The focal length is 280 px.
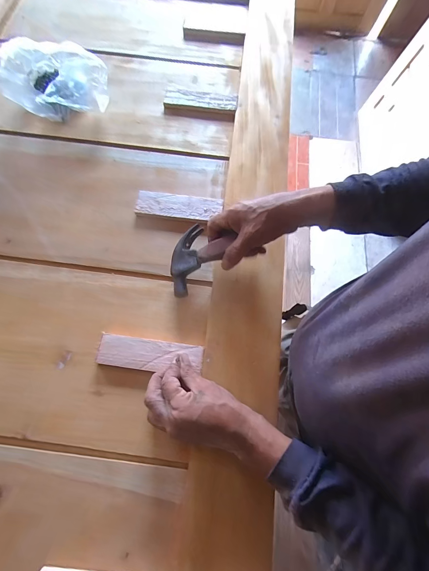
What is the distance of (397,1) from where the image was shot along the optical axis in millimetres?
1827

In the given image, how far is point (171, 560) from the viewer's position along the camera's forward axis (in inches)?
13.56

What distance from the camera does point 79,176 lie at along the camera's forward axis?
52.8cm

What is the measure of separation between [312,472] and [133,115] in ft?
2.24

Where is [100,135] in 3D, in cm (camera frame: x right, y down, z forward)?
(-23.0, -30.3, 56.3)

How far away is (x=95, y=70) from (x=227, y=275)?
48.7 cm

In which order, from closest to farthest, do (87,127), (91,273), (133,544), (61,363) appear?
(133,544) → (61,363) → (91,273) → (87,127)

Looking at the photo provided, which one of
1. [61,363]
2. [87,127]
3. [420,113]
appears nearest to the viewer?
[61,363]

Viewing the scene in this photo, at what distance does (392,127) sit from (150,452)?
205.4 centimetres

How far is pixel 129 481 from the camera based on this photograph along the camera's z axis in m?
0.37

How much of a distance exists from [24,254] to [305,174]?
1.77m

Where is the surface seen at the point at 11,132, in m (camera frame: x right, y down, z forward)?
(-0.404, -0.305, 0.557)

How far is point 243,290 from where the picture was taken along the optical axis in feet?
1.42

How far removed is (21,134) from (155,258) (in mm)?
390

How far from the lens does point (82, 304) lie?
44.9 cm

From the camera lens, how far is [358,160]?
1929mm

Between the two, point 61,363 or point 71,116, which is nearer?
point 61,363

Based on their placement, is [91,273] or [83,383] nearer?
[83,383]

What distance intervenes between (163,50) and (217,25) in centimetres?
15.9

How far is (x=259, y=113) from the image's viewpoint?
1.903ft

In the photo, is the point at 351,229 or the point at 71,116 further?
the point at 71,116

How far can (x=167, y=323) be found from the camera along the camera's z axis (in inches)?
17.39

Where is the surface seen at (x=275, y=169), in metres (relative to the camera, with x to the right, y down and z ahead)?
(0.116, -0.218, 0.528)
